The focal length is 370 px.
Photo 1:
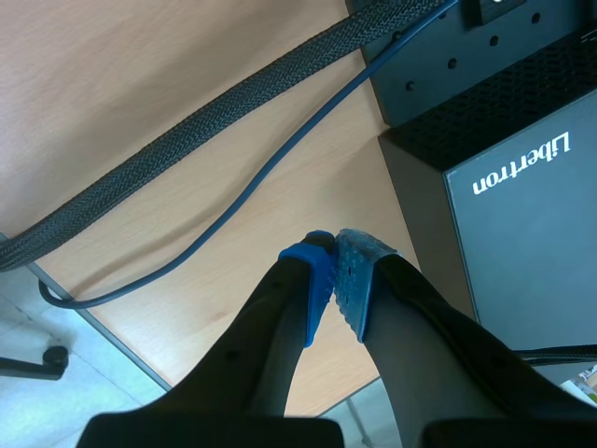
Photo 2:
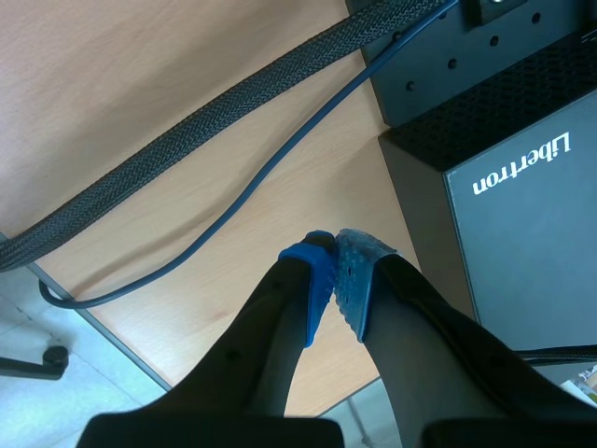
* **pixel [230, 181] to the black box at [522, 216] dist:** 0.176 m
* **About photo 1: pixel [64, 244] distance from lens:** 0.224 m
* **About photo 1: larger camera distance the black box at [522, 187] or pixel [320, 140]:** Pixel [320, 140]
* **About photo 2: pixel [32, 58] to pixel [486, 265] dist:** 0.267 m
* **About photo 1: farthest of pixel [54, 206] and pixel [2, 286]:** Pixel [2, 286]
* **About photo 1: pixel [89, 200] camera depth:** 0.192 m
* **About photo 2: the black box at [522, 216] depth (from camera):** 0.209 m
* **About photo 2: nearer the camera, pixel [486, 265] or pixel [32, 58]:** Pixel [32, 58]
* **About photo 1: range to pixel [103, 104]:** 0.193 m
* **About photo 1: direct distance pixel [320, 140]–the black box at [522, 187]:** 0.121 m
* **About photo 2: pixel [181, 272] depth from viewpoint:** 0.254 m
